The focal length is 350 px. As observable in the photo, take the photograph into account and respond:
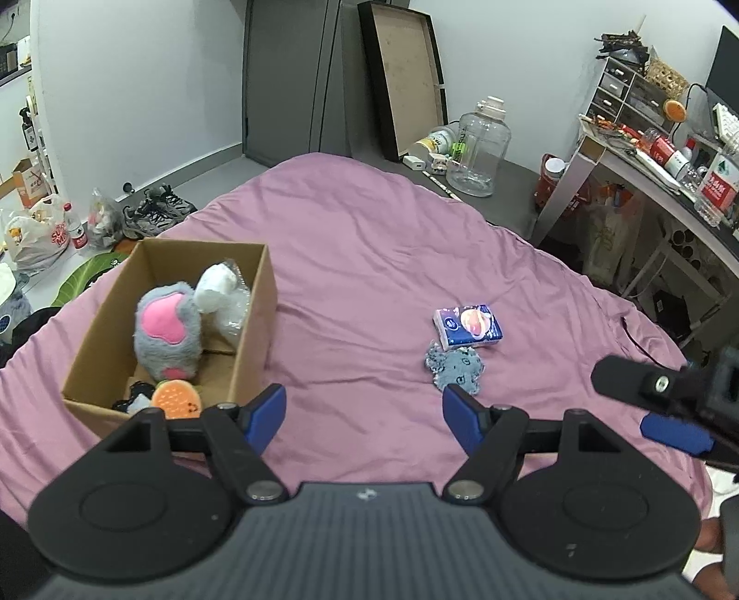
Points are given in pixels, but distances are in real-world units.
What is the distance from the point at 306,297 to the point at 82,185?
1239 mm

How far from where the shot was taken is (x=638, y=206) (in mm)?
643

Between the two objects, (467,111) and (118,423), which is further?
(467,111)

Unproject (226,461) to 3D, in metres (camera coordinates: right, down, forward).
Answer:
(-0.032, 0.035, 0.068)

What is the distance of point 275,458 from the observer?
282mm

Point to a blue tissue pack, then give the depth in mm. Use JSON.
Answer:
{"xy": [468, 326], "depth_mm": 393}

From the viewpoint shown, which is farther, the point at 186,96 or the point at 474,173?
the point at 186,96

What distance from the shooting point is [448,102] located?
0.938 metres

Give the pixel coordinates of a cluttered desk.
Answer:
(647,153)

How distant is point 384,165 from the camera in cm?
76.3

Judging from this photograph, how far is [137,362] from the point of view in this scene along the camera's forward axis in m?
0.319

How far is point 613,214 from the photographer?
2.290ft

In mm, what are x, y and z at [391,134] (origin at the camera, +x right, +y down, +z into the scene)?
(62, -413, 744)

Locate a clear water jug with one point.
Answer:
(478, 148)

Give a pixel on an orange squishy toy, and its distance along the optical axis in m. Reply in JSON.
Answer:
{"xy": [177, 400], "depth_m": 0.265}

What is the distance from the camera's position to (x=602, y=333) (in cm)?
44.4

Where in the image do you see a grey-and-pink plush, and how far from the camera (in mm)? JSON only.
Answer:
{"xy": [169, 330], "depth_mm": 277}

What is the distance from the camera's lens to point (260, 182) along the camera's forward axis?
0.573 meters

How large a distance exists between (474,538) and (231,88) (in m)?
1.761

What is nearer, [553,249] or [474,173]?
[474,173]

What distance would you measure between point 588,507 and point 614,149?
0.592 metres

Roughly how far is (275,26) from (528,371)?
153.7 cm

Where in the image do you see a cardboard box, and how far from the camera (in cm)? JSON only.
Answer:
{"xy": [252, 323], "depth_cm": 28.1}
